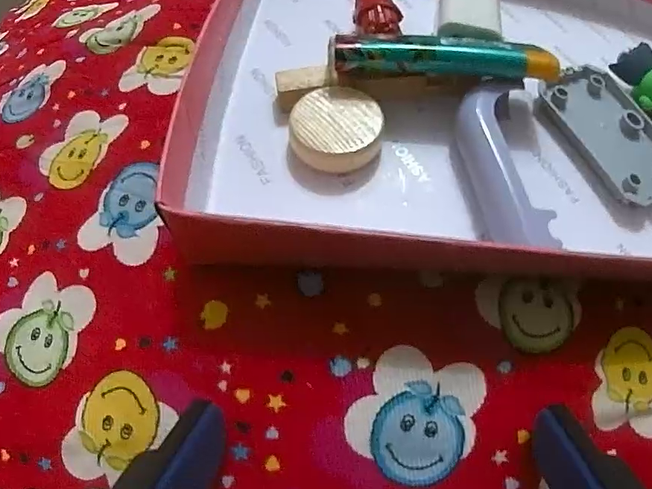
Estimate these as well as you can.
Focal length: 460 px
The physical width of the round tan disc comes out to 2.9cm.
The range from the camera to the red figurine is 15.7cm.
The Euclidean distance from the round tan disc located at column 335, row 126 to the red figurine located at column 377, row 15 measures 6.1cm.
